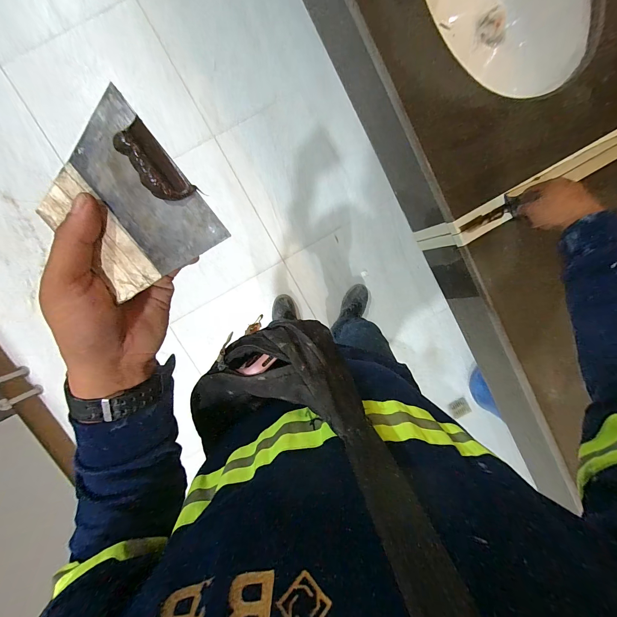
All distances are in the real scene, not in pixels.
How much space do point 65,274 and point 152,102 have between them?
148.8cm

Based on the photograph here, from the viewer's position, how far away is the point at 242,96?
1.233 meters

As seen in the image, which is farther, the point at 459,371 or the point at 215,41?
the point at 459,371

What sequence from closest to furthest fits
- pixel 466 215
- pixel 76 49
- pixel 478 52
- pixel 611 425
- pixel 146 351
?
pixel 146 351
pixel 611 425
pixel 466 215
pixel 478 52
pixel 76 49

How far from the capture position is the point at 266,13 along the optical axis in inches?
46.54

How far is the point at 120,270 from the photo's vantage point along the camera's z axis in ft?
0.642

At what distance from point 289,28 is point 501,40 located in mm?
916

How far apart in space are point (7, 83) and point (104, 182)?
171.3 centimetres

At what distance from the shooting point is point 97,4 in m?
1.134

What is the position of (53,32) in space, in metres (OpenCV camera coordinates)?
(-1.032, -1.118, 1.139)

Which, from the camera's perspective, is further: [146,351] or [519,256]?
[519,256]

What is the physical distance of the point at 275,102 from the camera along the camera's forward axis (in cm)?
125.4

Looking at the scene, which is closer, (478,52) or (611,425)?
(611,425)

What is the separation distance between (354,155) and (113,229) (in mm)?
1283

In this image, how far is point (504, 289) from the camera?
591 mm

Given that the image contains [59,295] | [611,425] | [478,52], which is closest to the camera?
[59,295]

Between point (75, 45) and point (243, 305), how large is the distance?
49.85 inches

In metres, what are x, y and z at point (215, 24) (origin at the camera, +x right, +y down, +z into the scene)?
(-0.398, -1.207, 1.196)

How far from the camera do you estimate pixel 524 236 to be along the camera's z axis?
0.541 metres

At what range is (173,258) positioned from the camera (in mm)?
189

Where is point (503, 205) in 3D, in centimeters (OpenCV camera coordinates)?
(37.7, -19.8, 54.2)

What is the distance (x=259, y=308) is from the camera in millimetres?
1341

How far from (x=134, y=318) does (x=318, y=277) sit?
3.853 ft
